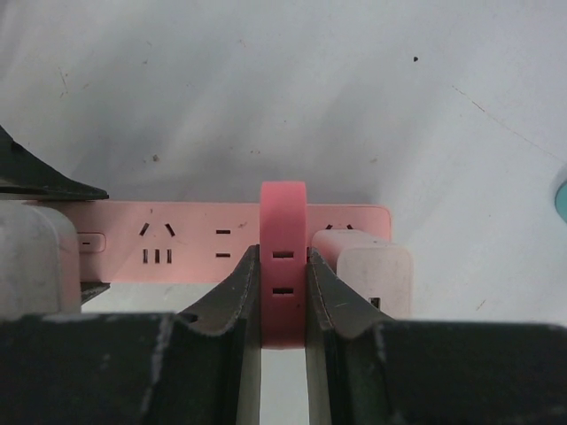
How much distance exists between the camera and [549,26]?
0.714ft

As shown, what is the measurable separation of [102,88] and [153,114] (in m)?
0.033

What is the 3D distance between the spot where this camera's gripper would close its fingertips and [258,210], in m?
0.048

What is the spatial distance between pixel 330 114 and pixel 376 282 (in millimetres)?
116

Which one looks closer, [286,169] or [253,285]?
[253,285]

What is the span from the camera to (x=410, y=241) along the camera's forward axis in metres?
0.220

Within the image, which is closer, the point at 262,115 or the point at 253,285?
the point at 253,285

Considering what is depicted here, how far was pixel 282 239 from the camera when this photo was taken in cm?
12.2

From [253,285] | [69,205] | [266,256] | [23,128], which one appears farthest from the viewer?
[23,128]

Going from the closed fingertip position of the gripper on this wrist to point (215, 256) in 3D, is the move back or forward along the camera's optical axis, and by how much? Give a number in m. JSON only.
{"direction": "forward", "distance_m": 0.038}

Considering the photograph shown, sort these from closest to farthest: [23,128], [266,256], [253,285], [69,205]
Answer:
1. [253,285]
2. [266,256]
3. [69,205]
4. [23,128]

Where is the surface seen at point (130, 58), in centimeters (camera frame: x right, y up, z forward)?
(-9.3, 9.3, 20.4)

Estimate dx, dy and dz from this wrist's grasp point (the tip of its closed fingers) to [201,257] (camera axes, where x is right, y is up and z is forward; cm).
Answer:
(-4.5, -0.6, 3.7)

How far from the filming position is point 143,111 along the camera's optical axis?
0.675 feet

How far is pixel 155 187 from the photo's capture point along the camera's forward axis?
0.209m

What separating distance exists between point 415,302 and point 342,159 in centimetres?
10.3

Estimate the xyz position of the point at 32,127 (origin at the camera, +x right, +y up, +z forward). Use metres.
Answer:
(-0.151, 0.051, 0.202)

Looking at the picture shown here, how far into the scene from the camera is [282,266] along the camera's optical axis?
4.77 inches

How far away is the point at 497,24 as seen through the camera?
216mm

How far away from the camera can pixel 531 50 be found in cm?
21.8

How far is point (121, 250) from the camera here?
7.25 inches

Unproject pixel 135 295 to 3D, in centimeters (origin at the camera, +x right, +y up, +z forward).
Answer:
(-9.3, -5.0, 21.2)

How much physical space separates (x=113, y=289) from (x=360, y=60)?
0.207 m

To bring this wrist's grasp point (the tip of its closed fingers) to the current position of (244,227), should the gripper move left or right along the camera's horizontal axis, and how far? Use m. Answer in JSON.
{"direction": "left", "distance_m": 0.022}

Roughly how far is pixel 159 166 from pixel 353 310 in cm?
16.6

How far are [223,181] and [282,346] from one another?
11.8 cm
